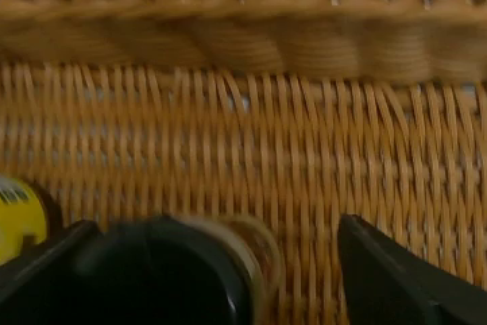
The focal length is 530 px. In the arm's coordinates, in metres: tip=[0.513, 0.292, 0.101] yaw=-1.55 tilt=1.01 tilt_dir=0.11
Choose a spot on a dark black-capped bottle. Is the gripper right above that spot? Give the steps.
Dark black-capped bottle: at (159, 312)
Going straight down, the gripper lands at: (217, 229)
Error right in the picture ≈ -0.004 m
Error up in the picture ≈ -0.017 m
Picture right, in the arm's axes = (cos(yaw), sin(yaw)) = (cos(-1.55), sin(-1.55)) = (0.021, -1.000)
Picture up, in the arm's axes = (-sin(yaw), cos(yaw)) = (1.000, 0.021)
Move = error right × picture right + error up × picture up = -0.004 × (0.021, -1.000) + (-0.017) × (1.000, 0.021) = (-0.017, 0.004) m
New position = tip + move = (0.513, 0.292) + (-0.017, 0.004) = (0.496, 0.296) m
Length of the move = √((-0.017)² + 0.004²) = 0.017 m
Lined up (within 0.02 m)? 0.017 < 0.02, so yes
